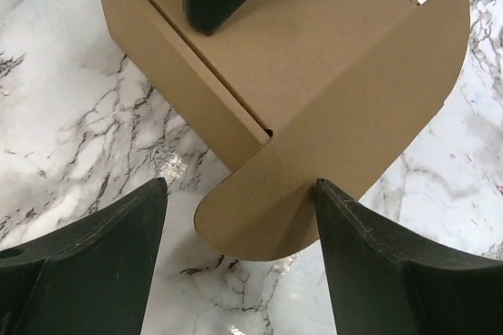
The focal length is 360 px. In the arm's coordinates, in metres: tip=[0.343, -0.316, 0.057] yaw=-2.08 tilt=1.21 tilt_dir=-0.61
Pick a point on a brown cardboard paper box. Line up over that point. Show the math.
Brown cardboard paper box: pixel (318, 83)
Going straight down, the gripper lands at: (239, 187)
Error right in the image ≈ 0.026 m
Error up in the image ≈ 0.039 m
Image right, in the arm's axes = (cos(yaw), sin(yaw)) = (cos(-2.08), sin(-2.08)) = (-0.487, -0.873)
Image up, in the arm's axes = (-sin(yaw), cos(yaw)) = (0.873, -0.487)
Move = error right · image right + error up · image up = 0.026 · (-0.487, -0.873) + 0.039 · (0.873, -0.487) = (0.021, -0.042) m
New position = tip + move = (0.343, -0.316) + (0.021, -0.042) = (0.364, -0.358) m
Distance to move = √(0.021² + (-0.042)²) = 0.047 m
Lined up before the move (within 0.02 m)? 0.047 ≥ 0.02, so no
